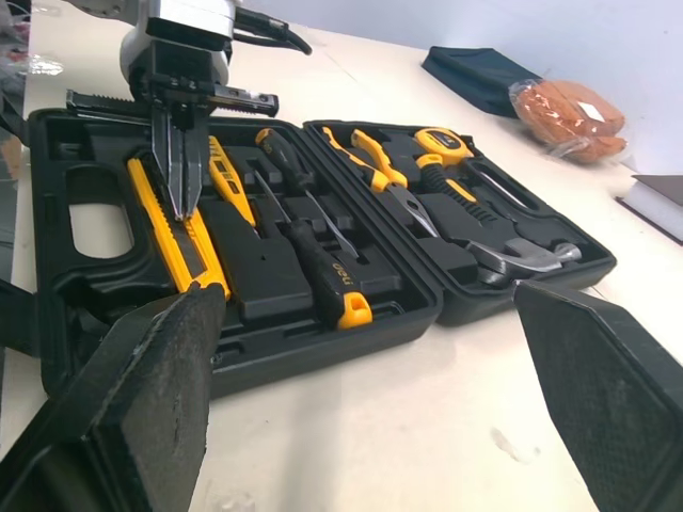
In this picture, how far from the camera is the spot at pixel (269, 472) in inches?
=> Estimated at 6.7 inches.
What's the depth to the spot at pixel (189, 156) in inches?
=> 9.5 inches from the camera.
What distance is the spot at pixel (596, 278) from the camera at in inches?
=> It's roughly 13.2 inches from the lens.
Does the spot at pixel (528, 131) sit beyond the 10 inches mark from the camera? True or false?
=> true
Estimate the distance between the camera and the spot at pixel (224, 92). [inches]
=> 9.8 inches from the camera.
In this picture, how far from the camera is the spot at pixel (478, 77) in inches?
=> Approximately 27.7 inches.
